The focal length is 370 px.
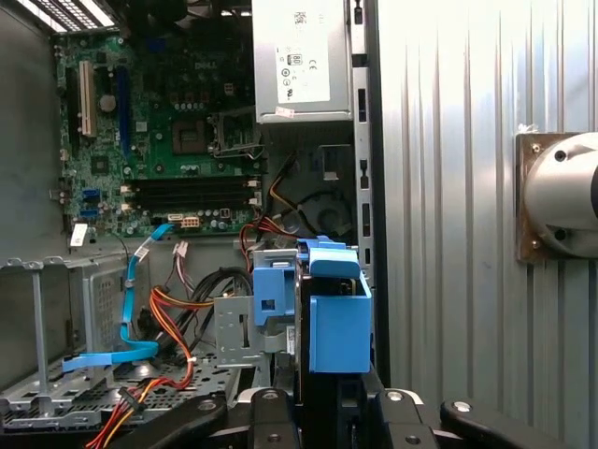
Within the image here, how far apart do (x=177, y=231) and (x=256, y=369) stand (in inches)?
8.14

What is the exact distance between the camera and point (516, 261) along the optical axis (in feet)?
1.54

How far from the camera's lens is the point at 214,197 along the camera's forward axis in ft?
1.44

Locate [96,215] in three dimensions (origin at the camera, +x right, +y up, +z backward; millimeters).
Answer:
(-242, 17, -438)

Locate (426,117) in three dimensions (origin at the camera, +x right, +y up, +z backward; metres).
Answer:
(0.160, 0.141, -0.463)

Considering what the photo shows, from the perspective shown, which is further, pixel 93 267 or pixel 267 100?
pixel 93 267

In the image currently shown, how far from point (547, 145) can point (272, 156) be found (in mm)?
341

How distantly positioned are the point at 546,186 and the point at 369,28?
29.4cm

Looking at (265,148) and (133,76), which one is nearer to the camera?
(265,148)

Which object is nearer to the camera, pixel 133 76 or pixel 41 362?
pixel 41 362

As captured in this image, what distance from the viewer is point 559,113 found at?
1.526ft

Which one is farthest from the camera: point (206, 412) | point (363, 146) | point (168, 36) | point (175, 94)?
point (175, 94)

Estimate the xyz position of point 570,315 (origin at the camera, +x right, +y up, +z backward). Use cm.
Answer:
(35.0, -11.1, -47.2)

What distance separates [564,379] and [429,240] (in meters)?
0.26

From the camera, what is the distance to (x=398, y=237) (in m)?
0.47

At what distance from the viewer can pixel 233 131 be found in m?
0.44

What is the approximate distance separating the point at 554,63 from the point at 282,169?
37.3cm

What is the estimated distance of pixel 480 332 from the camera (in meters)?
0.47

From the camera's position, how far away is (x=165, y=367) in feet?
1.34

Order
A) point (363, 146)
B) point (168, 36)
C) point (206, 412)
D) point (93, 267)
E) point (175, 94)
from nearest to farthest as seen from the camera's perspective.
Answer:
point (206, 412) → point (363, 146) → point (93, 267) → point (168, 36) → point (175, 94)

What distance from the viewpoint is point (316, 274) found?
12.0 centimetres

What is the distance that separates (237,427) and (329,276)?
0.05 meters

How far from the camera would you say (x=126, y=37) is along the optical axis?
0.43 metres
